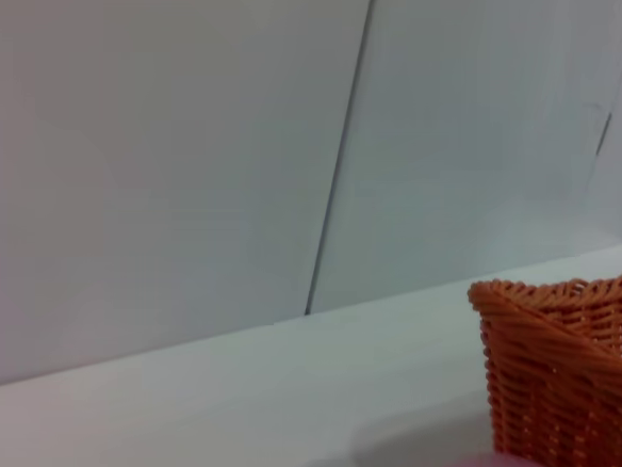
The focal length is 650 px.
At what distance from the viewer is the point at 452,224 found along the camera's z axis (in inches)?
24.15

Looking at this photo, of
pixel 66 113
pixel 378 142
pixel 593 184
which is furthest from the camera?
pixel 593 184

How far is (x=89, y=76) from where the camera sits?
0.36m

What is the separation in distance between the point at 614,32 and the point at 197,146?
474mm

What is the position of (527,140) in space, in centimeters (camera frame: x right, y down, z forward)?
(20.9, -9.0, 63.5)

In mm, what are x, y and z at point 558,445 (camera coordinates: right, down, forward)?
(114, 98, 303)

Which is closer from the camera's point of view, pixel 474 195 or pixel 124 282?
pixel 124 282

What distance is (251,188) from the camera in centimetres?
45.5

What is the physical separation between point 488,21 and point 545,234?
0.30 m

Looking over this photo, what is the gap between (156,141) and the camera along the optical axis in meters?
0.40

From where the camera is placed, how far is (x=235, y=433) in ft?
1.29

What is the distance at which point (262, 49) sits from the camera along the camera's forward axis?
0.41 m

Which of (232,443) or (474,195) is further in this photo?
(474,195)

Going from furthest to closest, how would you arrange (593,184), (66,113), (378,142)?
(593,184) > (378,142) > (66,113)

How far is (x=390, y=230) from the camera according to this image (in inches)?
22.01

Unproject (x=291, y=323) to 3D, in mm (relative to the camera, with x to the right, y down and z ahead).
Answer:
(-16, 74, 531)

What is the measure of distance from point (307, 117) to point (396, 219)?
0.471 feet

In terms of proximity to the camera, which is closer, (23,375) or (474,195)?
(23,375)

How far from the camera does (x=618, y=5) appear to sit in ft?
2.14

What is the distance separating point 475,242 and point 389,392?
243 mm

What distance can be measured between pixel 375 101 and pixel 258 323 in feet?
0.64

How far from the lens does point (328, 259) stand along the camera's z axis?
1.727ft

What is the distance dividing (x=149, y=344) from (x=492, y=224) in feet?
1.21
